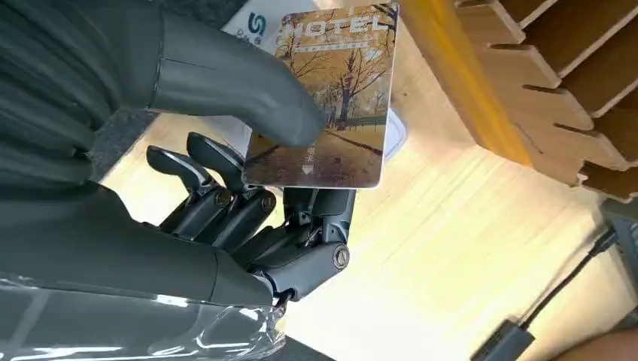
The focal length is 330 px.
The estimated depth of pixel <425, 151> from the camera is 0.254 m.
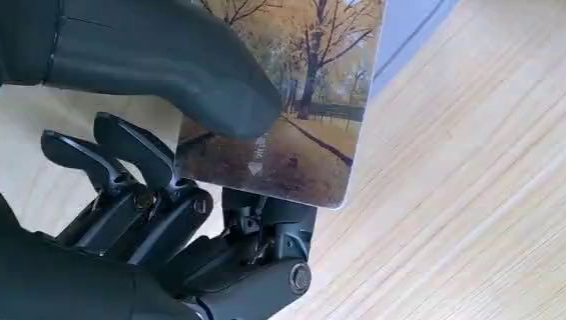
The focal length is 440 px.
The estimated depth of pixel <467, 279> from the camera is 0.229 m.
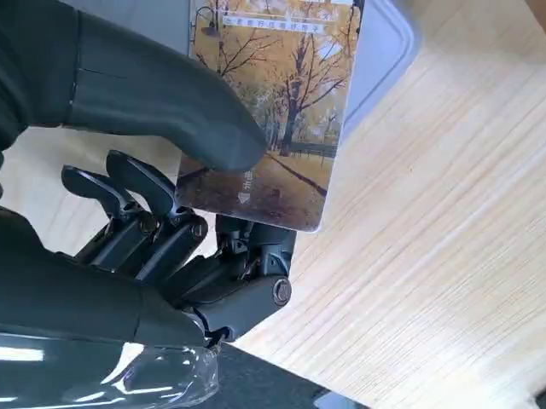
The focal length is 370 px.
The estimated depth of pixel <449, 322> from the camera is 0.251 m.
